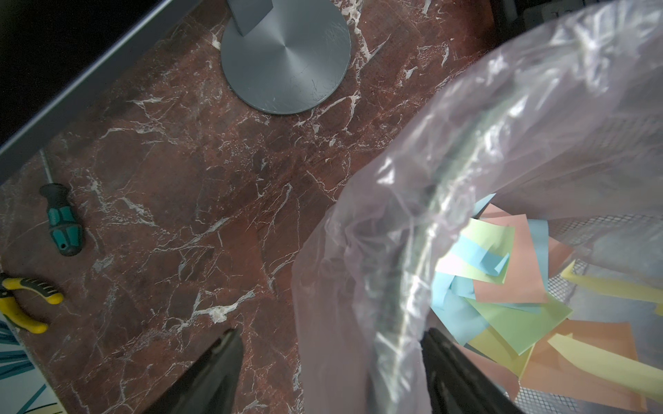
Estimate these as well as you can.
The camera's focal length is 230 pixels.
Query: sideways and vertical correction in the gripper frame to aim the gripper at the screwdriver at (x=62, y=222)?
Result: 36.3 centimetres left and 7.2 centimetres down
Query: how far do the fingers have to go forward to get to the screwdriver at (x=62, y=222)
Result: approximately 20.8 centimetres
